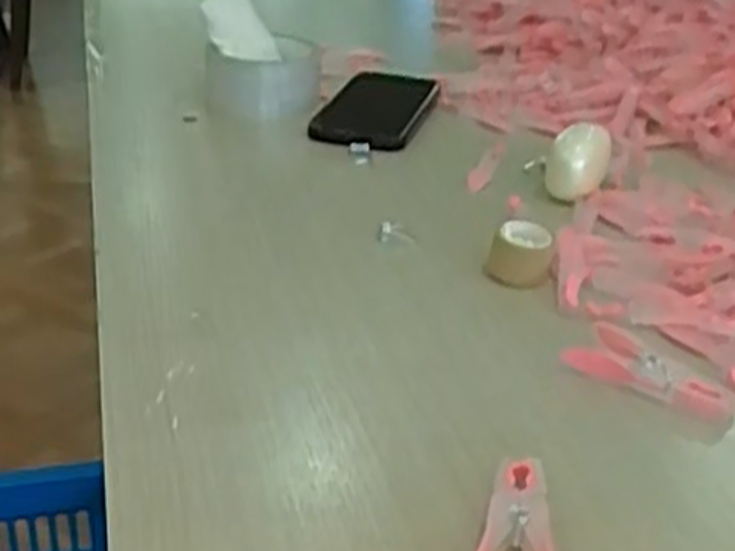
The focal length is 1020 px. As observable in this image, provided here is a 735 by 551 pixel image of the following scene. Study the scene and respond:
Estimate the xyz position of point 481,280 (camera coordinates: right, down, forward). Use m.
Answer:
(0.066, 0.003, 0.590)

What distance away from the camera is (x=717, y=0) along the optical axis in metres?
1.014

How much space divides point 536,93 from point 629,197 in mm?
222

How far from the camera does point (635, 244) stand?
621mm

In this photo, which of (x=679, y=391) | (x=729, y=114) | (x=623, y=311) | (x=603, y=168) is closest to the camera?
(x=679, y=391)

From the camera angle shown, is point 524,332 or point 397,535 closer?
point 397,535

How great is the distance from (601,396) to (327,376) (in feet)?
0.429

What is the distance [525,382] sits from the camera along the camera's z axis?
1.550ft

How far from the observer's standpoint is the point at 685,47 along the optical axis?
94.5cm

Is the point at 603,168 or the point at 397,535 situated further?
the point at 603,168

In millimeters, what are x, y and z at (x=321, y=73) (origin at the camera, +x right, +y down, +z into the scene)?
(-39, -172, 868)

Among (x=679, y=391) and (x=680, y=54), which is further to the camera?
(x=680, y=54)

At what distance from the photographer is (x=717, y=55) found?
0.884 meters

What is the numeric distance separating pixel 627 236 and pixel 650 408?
185 millimetres

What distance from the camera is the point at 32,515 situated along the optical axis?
2.870 feet

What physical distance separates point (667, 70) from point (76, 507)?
644mm

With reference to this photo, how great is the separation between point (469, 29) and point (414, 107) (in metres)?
0.313

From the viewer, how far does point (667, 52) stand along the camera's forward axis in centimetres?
94.2

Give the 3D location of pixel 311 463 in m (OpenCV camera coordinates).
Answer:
(-0.023, 0.078, 0.423)

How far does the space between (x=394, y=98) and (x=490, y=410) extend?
1.425 feet

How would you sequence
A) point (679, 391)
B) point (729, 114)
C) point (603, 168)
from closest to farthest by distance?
point (679, 391)
point (603, 168)
point (729, 114)

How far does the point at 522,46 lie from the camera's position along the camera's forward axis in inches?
41.15

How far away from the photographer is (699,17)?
100.0cm
